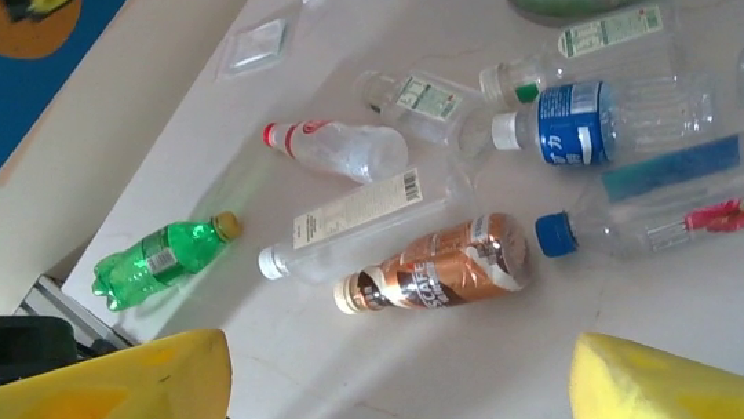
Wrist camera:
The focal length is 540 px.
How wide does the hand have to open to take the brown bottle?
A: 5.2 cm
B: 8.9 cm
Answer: A
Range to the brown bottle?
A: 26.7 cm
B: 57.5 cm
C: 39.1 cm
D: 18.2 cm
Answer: C
